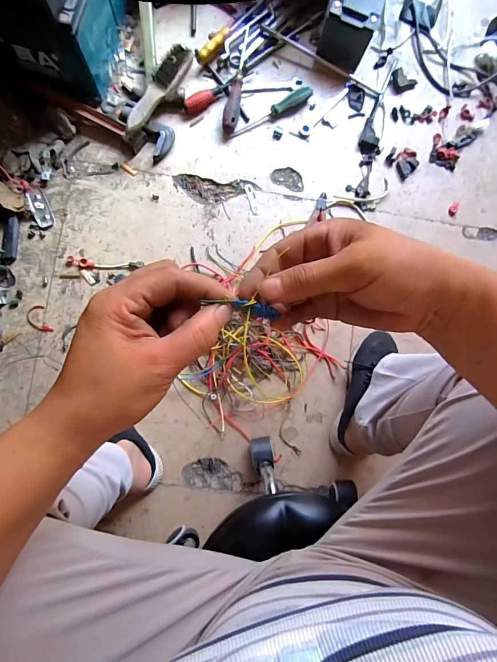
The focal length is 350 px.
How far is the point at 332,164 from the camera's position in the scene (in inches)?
29.22

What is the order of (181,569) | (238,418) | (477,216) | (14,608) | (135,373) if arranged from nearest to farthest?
(135,373) < (14,608) < (181,569) < (238,418) < (477,216)

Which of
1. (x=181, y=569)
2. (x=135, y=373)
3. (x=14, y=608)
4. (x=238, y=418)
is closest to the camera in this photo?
(x=135, y=373)

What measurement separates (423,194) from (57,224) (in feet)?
2.492

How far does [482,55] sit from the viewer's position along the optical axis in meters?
0.776

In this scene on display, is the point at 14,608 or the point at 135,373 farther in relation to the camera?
the point at 14,608

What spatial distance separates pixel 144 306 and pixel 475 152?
0.879 metres

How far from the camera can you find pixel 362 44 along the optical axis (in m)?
0.708

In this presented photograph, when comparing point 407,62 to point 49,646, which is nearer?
point 49,646

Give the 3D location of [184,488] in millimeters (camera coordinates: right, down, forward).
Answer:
(-120, 294, 654)

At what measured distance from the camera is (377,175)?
2.440 ft

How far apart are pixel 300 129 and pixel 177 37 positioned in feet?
1.044

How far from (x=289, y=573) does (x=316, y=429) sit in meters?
0.372

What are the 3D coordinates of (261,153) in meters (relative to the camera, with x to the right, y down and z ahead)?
(0.027, -0.371, 0.731)

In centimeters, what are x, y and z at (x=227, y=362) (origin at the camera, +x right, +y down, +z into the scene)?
(-3.9, 6.0, 65.8)

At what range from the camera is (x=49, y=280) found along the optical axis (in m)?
0.666

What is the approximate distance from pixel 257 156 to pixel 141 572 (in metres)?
0.724

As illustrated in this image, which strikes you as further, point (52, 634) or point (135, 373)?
point (52, 634)

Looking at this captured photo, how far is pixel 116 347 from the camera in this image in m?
0.195

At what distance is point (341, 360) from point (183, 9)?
2.663 ft

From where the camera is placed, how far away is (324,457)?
26.95 inches

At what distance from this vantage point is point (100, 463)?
44.2cm

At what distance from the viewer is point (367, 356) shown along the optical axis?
67.1cm
